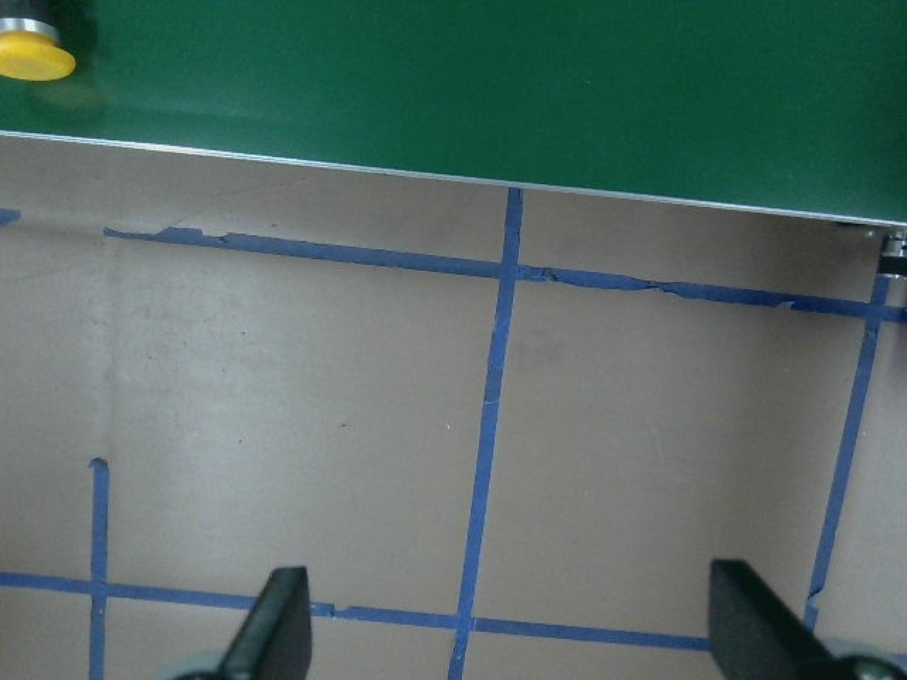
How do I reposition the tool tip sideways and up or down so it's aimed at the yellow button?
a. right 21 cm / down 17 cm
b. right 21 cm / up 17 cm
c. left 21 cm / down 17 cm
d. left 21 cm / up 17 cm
d. left 21 cm / up 17 cm
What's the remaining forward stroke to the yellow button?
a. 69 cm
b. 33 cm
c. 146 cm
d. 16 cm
d. 16 cm
